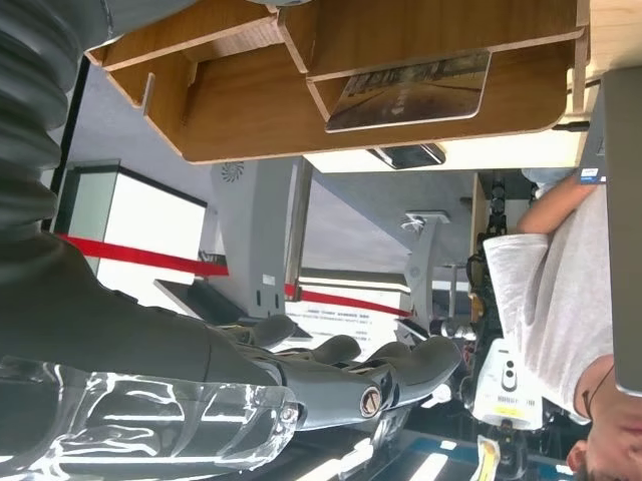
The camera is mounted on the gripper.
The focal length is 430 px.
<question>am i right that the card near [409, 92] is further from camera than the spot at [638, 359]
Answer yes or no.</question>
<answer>no</answer>
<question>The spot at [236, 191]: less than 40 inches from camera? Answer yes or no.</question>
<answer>no</answer>
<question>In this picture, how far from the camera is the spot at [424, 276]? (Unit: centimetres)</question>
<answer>349.5 centimetres</answer>
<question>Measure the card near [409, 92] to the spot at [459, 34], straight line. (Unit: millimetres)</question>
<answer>28 millimetres</answer>
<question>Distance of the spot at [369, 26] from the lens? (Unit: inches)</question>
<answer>6.5 inches</answer>
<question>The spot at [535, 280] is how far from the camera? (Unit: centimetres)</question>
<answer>83.7 centimetres</answer>
